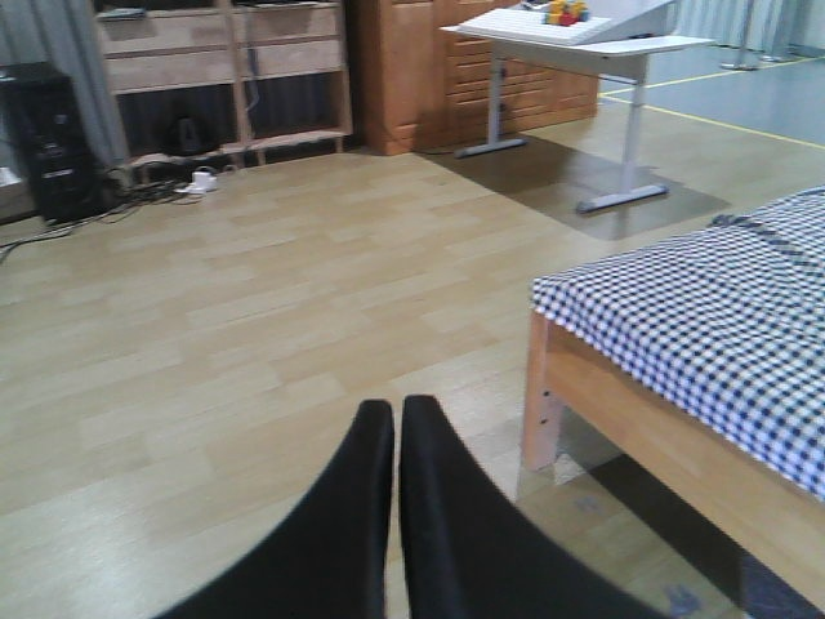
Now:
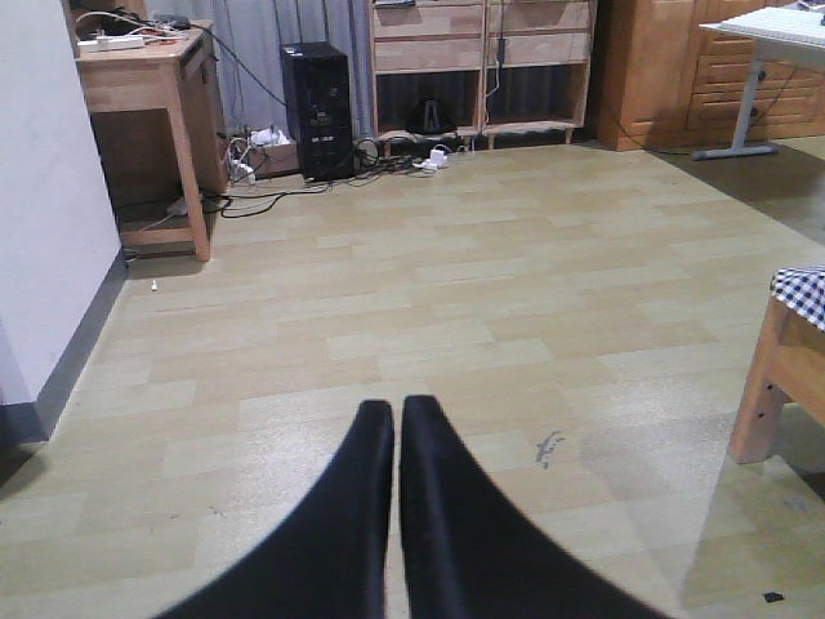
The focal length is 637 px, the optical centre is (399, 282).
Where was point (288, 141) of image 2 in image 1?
[16, 179]
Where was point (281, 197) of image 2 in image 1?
[15, 248]
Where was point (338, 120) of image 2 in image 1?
[72, 151]
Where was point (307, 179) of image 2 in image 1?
[47, 222]
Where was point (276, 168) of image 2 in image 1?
[4, 213]
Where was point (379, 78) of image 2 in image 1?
[120, 98]
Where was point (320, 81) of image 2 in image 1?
[41, 109]
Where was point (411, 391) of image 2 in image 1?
[189, 467]
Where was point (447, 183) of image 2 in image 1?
[217, 208]
